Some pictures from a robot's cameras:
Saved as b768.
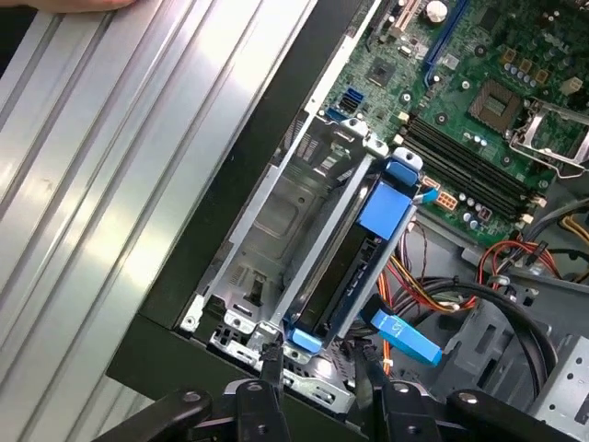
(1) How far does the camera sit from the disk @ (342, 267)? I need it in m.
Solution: Around 0.206m.
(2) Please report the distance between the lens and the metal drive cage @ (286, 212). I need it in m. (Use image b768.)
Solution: Its depth is about 0.357m.
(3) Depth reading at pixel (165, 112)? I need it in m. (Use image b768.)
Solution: 0.350m or so.
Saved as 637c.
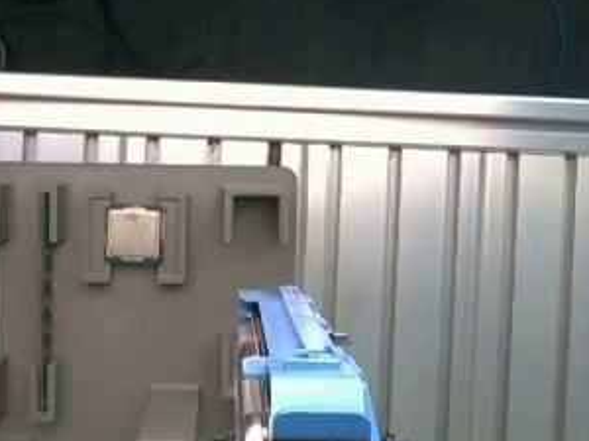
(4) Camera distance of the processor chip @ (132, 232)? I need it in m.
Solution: About 0.481m.
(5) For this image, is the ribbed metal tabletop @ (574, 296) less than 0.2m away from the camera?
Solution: no
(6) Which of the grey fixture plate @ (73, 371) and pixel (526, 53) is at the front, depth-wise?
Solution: The grey fixture plate @ (73, 371) is closer to the camera.
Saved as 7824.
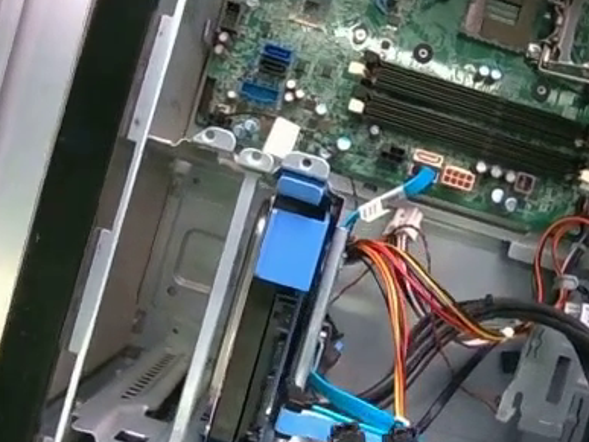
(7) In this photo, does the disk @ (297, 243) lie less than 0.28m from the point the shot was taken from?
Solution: yes
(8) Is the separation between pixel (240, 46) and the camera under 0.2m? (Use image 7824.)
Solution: no
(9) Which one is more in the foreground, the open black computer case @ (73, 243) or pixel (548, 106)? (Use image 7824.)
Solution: The open black computer case @ (73, 243).
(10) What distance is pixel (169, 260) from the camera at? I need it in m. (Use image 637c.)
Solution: Looks like 0.486m.
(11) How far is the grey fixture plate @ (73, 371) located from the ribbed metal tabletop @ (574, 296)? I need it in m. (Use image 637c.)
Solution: I get 0.331m.
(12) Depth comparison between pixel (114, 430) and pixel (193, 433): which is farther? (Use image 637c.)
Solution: The farther one is pixel (114, 430).
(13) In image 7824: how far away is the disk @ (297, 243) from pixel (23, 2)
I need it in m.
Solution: Approximately 0.277m.
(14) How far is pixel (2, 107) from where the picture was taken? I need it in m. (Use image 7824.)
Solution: 0.389m, roughly.
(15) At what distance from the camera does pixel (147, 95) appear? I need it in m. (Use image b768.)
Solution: Maybe 0.348m.
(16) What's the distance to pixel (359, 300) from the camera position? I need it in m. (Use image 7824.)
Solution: About 0.377m from the camera.
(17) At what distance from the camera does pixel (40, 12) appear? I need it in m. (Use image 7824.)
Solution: 0.387m or so.
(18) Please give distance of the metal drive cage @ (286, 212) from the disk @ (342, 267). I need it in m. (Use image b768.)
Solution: About 0.159m, straight-line.
